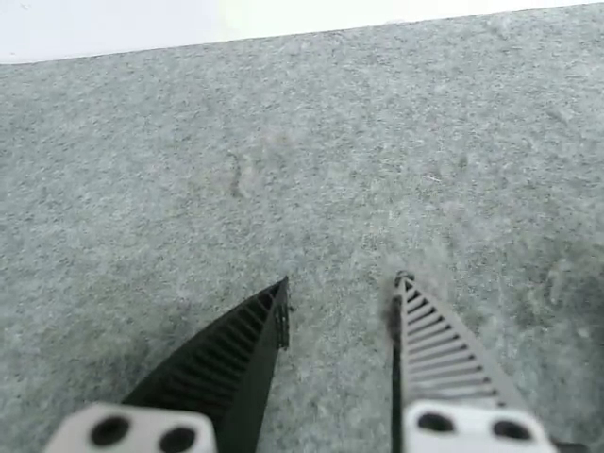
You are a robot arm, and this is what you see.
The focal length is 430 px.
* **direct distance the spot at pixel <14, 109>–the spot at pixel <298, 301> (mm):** 341
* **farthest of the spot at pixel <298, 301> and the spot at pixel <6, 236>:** spot at pixel <6, 236>
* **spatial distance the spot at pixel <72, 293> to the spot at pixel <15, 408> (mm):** 63
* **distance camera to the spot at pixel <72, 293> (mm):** 239
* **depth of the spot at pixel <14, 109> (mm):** 385
